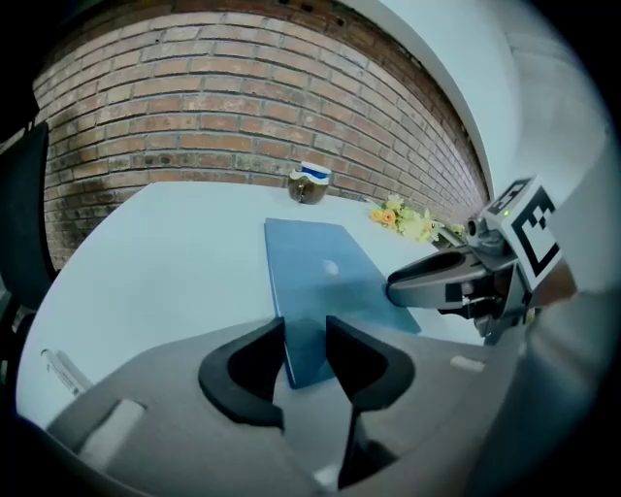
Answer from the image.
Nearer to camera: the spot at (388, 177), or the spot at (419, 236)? spot at (419, 236)
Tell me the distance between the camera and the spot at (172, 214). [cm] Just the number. 18.3
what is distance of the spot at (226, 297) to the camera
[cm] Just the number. 11.7
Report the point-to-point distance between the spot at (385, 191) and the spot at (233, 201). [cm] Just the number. 71.2
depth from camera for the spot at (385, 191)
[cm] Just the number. 67.4
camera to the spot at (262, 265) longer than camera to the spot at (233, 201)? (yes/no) No
